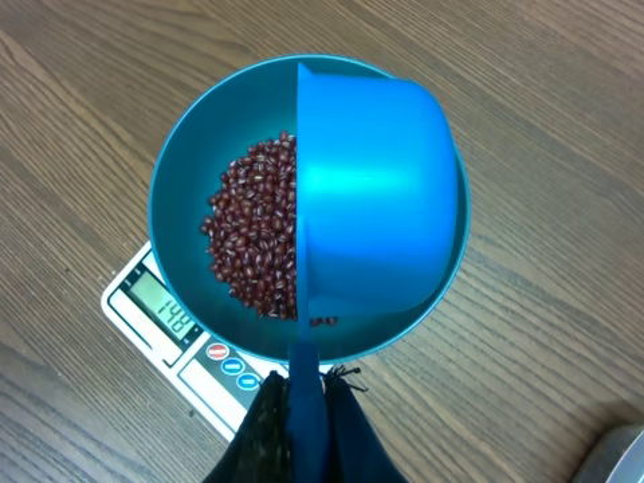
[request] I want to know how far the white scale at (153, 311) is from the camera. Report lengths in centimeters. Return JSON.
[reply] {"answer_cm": 30.4}
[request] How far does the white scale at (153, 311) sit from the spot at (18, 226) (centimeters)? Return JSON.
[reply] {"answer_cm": 13.6}
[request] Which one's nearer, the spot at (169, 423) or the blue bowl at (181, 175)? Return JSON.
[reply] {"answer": "blue bowl at (181, 175)"}
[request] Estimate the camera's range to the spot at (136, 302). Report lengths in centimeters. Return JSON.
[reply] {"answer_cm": 30.4}
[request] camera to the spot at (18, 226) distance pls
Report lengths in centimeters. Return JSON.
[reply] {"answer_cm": 33.3}
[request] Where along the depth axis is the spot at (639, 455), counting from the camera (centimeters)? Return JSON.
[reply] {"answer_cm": 22.9}
